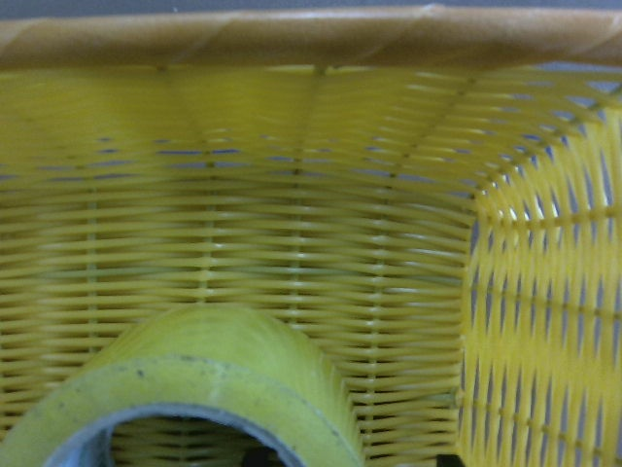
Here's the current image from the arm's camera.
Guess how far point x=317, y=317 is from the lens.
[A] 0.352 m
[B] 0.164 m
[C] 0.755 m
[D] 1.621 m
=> B
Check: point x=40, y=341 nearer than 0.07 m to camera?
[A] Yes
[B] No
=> B
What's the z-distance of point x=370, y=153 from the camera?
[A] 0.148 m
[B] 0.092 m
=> A
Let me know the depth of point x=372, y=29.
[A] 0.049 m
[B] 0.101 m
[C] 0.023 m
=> B
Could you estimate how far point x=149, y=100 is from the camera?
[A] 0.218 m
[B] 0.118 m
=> B
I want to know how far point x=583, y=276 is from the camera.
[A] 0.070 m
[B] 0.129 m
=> B
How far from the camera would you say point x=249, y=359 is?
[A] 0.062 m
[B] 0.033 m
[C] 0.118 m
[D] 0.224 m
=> C
